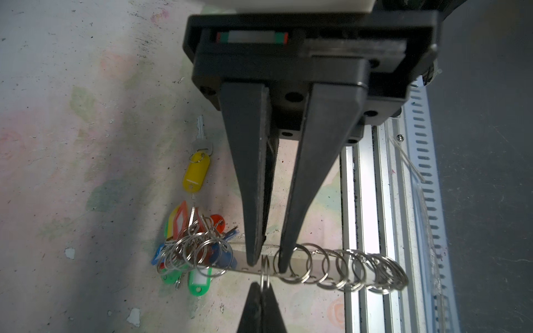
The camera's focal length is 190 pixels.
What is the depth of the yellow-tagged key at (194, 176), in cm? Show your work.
Actual size ~ 4.9 cm
Endpoints: (190, 192), (202, 151)
Size in the image = sqrt((202 - 190)**2 + (192 - 151)**2) = 43 px
Distance from the camera = focal length * actual size / size in the image = 190 * 4.9 / 43 = 21.7 cm
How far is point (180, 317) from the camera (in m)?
0.197
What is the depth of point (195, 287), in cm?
19.6
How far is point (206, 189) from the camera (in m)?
0.227
